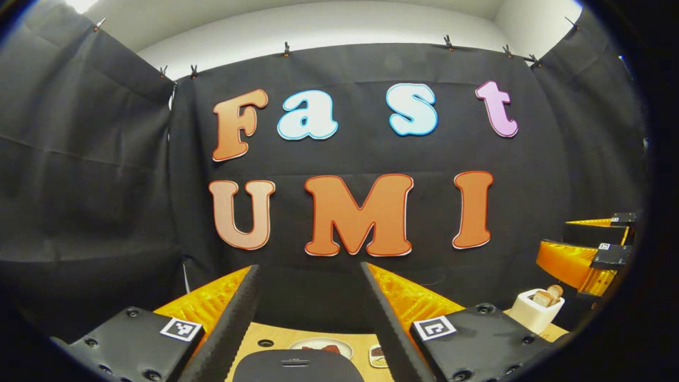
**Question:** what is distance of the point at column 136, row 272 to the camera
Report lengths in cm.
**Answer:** It's about 58.0cm away.

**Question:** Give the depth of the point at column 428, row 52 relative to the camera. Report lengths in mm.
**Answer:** Its depth is about 793mm.

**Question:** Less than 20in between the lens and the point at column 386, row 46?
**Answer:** No

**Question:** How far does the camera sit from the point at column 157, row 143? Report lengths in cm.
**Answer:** Close to 80.7cm.

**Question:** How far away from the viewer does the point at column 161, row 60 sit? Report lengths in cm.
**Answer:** Roughly 109.1cm from the viewpoint.

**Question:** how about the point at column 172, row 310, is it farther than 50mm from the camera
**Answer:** Yes

